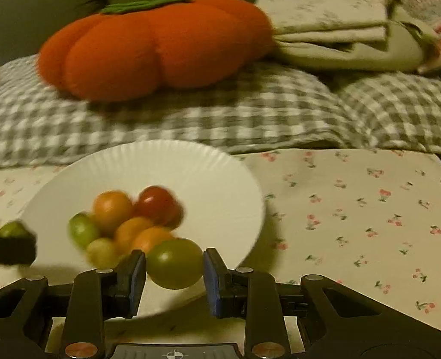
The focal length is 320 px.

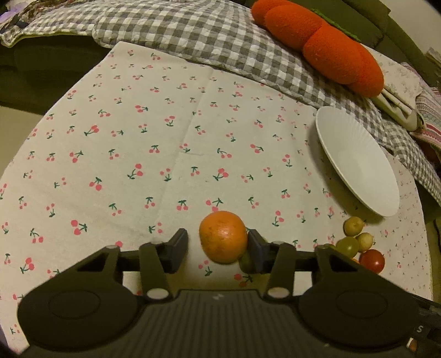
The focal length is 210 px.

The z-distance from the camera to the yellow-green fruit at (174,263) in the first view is 135 mm.
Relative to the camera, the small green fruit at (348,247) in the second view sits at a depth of 199 mm.
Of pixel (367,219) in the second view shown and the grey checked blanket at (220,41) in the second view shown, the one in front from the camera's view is pixel (367,219) in the second view shown.
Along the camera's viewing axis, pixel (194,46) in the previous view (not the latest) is 348 mm out.
